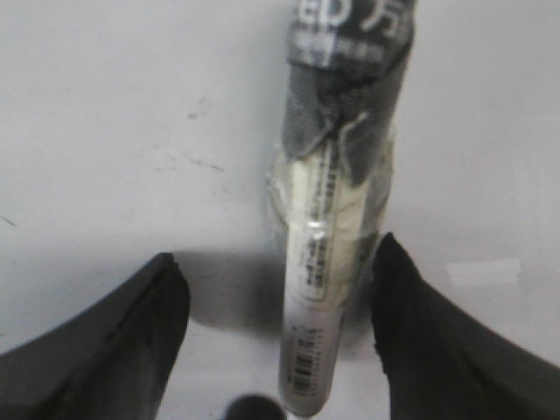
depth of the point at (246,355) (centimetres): 13.4
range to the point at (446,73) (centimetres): 9.7
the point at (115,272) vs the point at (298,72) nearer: point at (298,72)
